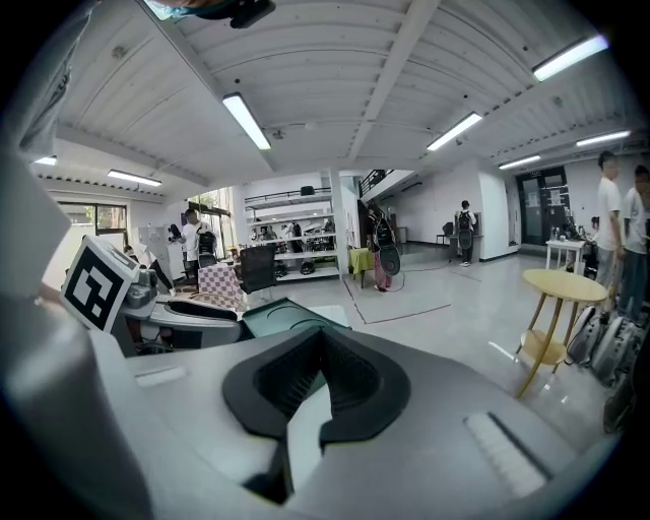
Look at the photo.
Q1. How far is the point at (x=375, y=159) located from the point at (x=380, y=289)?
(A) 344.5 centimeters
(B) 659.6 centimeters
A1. A

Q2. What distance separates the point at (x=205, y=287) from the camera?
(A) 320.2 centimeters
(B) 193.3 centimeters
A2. B

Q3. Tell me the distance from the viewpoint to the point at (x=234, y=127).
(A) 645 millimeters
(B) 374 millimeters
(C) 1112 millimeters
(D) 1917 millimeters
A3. D

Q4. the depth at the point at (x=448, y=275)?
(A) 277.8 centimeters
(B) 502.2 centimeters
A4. A

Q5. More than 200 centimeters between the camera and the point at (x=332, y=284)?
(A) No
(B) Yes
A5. B

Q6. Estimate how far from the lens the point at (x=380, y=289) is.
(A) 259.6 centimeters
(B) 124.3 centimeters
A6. A

